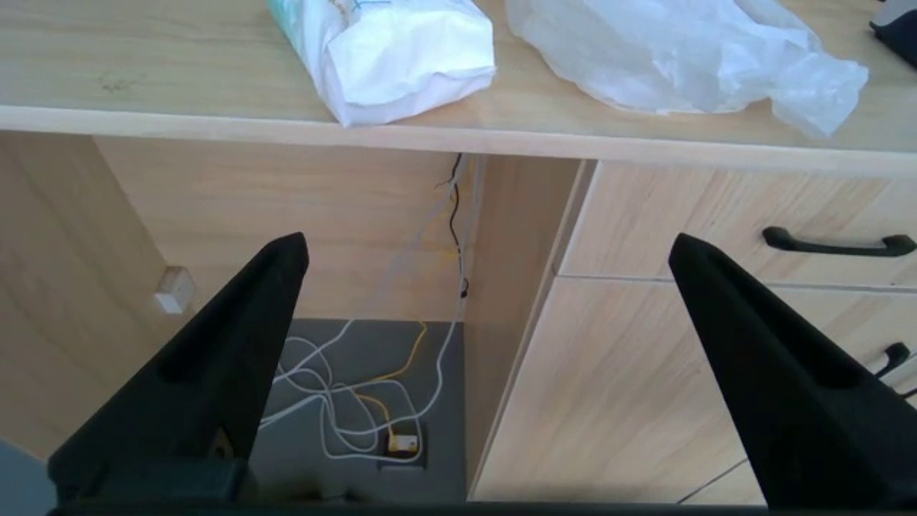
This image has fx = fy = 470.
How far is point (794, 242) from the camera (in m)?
0.383
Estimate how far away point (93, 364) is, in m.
0.906
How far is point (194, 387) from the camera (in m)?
0.079
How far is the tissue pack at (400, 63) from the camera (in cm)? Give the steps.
Real size: about 12.2 cm
Opposite edges: (303, 63), (495, 63)
Apparent size = 495 - 303 = 192 px
Depth = focal length * real size / apparent size = 470 * 12.2 / 192 = 29.9 cm
